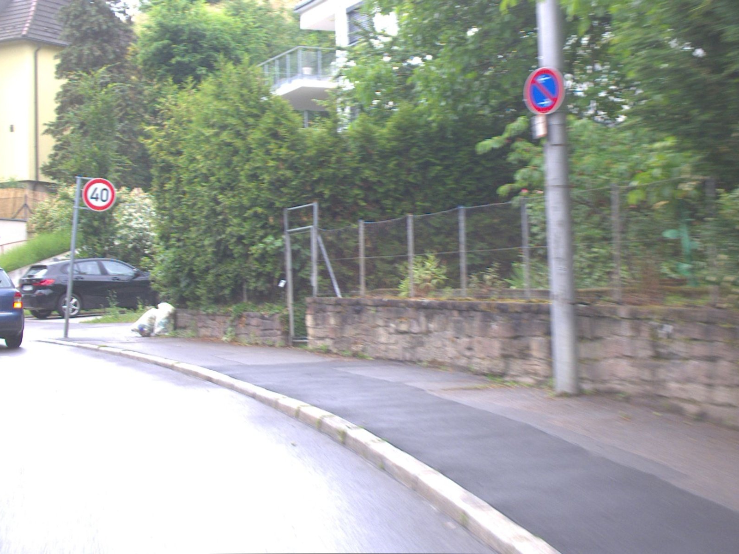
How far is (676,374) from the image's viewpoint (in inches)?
491

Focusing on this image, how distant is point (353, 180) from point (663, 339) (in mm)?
12566

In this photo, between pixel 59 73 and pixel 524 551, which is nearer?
pixel 524 551

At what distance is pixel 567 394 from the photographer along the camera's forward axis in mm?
14327

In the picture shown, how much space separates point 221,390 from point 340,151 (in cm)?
855

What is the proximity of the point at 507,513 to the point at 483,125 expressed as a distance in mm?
17959

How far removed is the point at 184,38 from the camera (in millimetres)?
66526

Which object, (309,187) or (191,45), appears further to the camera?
(191,45)

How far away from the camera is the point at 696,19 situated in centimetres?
1061

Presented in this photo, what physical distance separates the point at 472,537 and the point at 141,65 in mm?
56038

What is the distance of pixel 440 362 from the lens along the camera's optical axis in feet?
60.7

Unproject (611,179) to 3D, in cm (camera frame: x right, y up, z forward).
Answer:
(332, 133, 2178)

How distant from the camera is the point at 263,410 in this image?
15.1 metres

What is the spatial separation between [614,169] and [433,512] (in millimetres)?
13360

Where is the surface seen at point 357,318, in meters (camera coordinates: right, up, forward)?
(-0.17, -0.57, 21.61)

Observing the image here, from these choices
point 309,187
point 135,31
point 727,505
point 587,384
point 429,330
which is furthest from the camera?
point 135,31

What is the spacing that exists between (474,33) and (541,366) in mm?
11781

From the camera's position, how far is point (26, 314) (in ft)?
83.6

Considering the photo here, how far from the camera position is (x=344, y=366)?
62.3 ft

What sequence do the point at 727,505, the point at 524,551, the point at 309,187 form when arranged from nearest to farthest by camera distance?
the point at 524,551
the point at 727,505
the point at 309,187

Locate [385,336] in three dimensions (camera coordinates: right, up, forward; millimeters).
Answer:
(205, -768, 20580)

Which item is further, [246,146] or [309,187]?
[246,146]

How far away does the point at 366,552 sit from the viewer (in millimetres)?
8052
